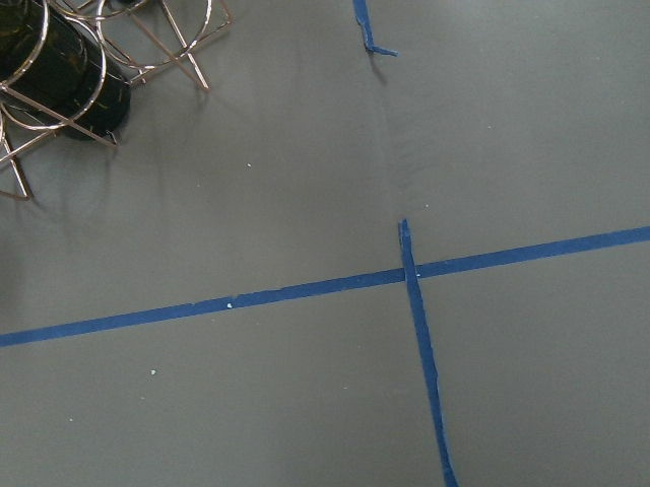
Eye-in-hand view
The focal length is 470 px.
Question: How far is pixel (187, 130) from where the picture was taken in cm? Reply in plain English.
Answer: Its depth is about 37.6 cm.

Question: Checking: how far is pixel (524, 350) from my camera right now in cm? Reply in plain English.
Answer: It's about 32.4 cm away.

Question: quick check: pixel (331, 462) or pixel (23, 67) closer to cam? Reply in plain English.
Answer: Pixel (23, 67) is the nearer one.

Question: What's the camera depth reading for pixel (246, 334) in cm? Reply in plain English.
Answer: About 35.1 cm from the camera.

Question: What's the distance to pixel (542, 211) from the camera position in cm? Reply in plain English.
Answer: The depth is 33.3 cm.

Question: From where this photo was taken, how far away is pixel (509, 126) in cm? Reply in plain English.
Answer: Looks like 34.3 cm.

